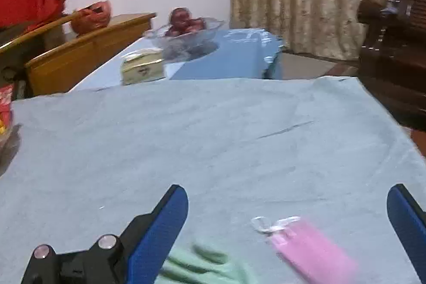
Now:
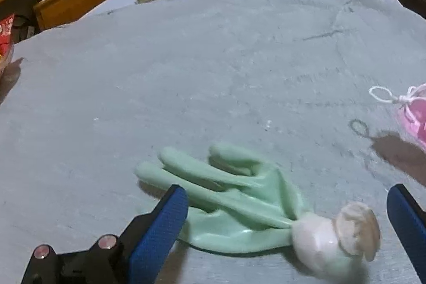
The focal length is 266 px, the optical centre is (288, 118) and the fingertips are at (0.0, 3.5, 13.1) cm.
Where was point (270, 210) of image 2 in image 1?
out of view
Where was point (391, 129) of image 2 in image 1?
[329, 222]
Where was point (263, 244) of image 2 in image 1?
out of view
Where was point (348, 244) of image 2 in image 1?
out of view
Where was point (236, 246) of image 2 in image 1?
out of view
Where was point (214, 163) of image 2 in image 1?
[195, 252]
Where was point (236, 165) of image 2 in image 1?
[210, 255]
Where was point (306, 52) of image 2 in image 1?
[268, 150]
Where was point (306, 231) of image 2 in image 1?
out of view
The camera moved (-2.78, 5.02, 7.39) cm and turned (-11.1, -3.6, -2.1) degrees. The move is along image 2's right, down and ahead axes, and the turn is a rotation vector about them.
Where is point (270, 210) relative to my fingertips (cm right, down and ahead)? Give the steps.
Match in image 1: out of view, so can't triangulate
Estimated depth: about 14.2 cm
Right of the camera: about -1.0 cm
Down from the camera: about 5.2 cm
Offset = (right, down, depth) - fingertips = (-1.0, 5.2, 14.2) - (0.0, 3.5, 13.1) = (-1.0, 1.7, 1.1) cm
Is that point where the fingertips would close? no
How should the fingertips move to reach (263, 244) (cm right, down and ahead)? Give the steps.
Match in image 1: out of view, so can't triangulate
Estimated depth: about 13.2 cm
Right of the camera: about -1.3 cm
Down from the camera: about 6.9 cm
Offset = (right, down, depth) - fingertips = (-1.3, 6.9, 13.2) - (0.0, 3.5, 13.1) = (-1.3, 3.4, 0.1) cm
Is that point where the fingertips would close? no
